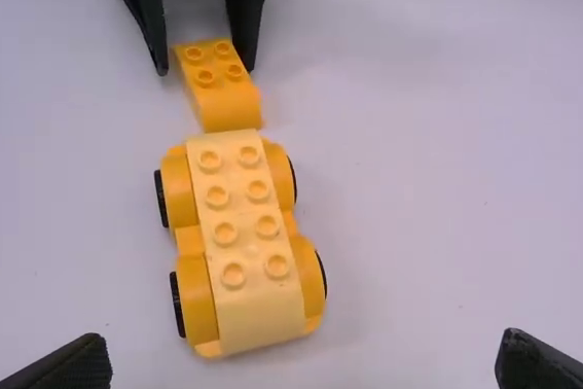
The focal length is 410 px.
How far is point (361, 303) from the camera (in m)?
0.191
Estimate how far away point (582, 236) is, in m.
0.234
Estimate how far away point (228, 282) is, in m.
0.141
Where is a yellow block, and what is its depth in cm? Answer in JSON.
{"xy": [221, 91], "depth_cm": 20.2}
